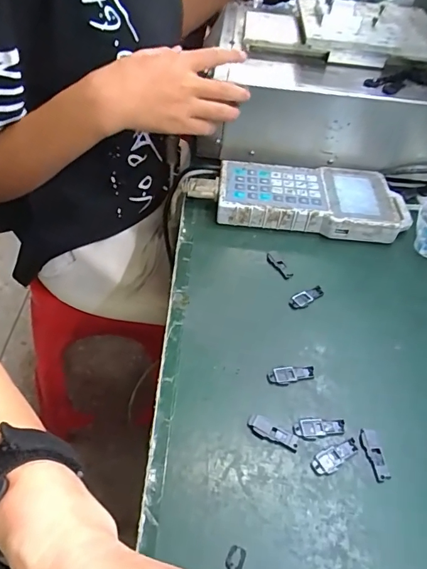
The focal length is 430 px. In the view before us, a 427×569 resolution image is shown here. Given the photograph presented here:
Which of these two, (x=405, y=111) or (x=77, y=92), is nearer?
(x=77, y=92)

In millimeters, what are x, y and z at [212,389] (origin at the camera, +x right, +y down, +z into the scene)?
(-1, 86, 353)

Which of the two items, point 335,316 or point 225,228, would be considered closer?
point 335,316

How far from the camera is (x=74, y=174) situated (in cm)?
60.3

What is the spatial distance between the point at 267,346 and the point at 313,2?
0.49 meters

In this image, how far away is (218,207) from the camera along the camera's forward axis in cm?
47.3

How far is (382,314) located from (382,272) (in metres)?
0.06

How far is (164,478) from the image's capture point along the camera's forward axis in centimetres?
30.4

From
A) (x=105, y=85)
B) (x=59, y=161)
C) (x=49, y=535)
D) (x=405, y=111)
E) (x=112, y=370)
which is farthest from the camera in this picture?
(x=112, y=370)

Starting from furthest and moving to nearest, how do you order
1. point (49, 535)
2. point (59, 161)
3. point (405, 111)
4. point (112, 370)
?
point (112, 370), point (405, 111), point (59, 161), point (49, 535)

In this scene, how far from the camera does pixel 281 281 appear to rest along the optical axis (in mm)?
442

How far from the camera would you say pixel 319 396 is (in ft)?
1.17

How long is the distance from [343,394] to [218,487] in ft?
0.42

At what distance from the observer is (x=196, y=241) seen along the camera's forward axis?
473 millimetres

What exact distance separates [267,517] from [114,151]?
18.71 inches

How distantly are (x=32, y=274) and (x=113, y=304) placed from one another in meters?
0.14

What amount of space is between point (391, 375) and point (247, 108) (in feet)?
1.09

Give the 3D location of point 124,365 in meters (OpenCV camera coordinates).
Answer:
(-0.233, 0.211, 1.138)

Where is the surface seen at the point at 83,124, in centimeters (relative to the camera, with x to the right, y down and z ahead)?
(-13.1, -16.0, 43.5)

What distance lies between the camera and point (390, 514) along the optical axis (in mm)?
299

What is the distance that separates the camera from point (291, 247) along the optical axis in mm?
477

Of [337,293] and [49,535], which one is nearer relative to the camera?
[49,535]

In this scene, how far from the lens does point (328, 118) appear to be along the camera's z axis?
1.662 ft
